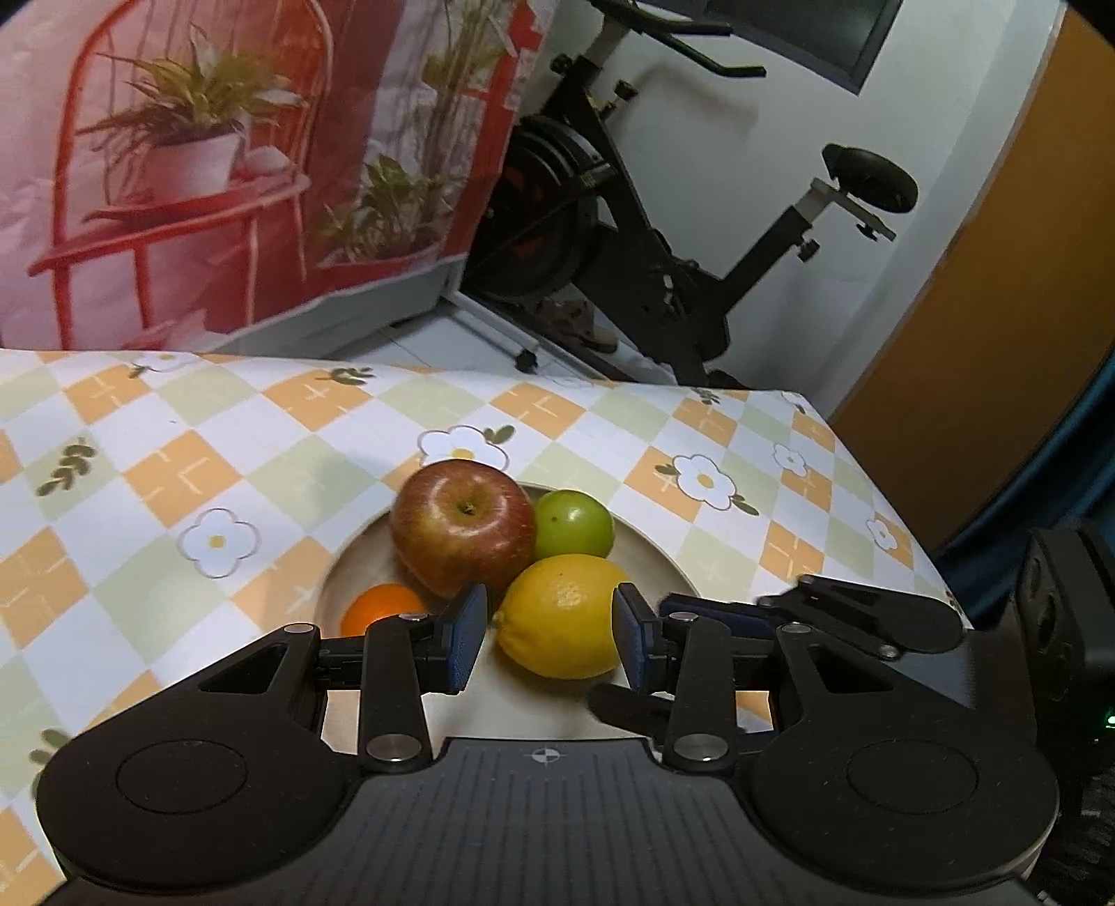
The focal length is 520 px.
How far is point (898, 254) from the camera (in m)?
1.001
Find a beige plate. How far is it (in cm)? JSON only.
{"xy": [505, 702], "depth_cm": 21.9}
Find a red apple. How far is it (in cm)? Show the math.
Location: (462, 520)
Edge pixels: (409, 478), (516, 576)
Size in the image = sqrt((516 - 409)^2 + (576 - 478)^2) = 145 px
Actual size ≈ 6.3 cm
Depth = focal length * actual size / size in the image = 520 * 6.3 / 145 = 22.6 cm
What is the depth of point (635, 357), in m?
1.439
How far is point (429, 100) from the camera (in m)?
0.754
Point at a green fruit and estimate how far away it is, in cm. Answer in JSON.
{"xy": [575, 523], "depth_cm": 25.1}
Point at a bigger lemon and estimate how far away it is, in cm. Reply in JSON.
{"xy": [551, 621], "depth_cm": 20.1}
